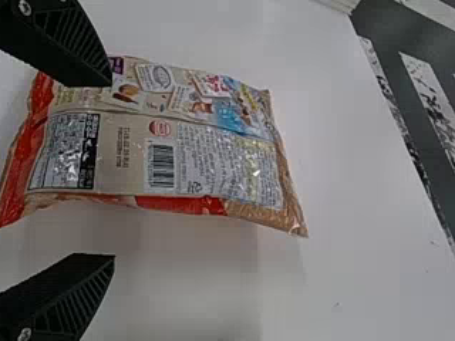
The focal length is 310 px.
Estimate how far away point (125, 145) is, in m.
0.203
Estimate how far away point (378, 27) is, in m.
2.560
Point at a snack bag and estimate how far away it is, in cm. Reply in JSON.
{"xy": [164, 142], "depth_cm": 21.5}
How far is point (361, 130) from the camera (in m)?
0.432
